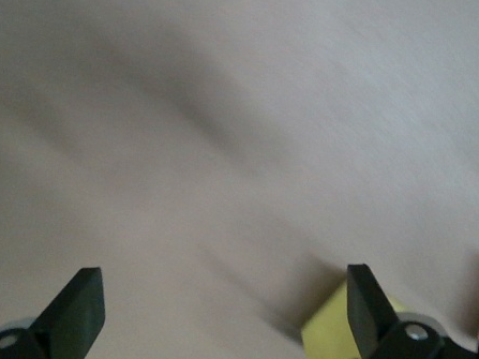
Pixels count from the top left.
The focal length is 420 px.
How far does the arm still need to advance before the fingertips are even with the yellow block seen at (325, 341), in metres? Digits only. 0.09
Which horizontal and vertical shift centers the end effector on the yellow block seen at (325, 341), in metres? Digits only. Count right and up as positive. (0.06, -0.09)
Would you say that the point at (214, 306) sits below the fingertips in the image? yes
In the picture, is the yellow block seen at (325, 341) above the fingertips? no
